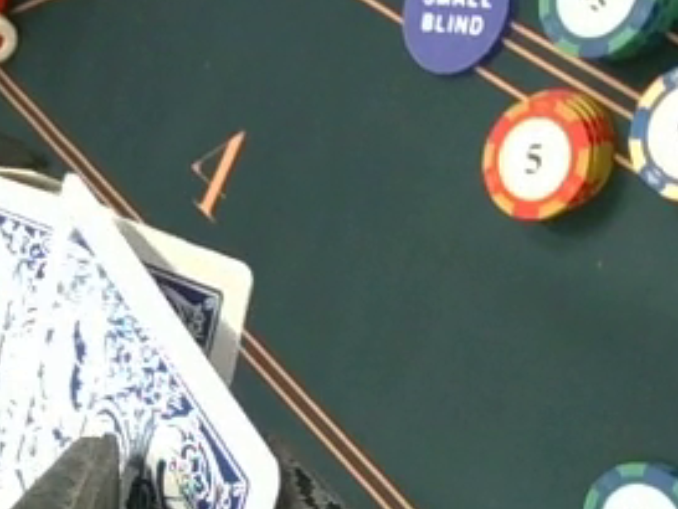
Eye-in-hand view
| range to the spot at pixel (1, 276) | 19 cm |
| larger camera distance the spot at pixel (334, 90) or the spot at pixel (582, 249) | the spot at pixel (334, 90) |
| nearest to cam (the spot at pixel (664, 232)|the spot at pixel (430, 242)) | the spot at pixel (664, 232) |
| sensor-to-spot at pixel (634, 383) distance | 36 cm |
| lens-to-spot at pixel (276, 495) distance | 12 cm |
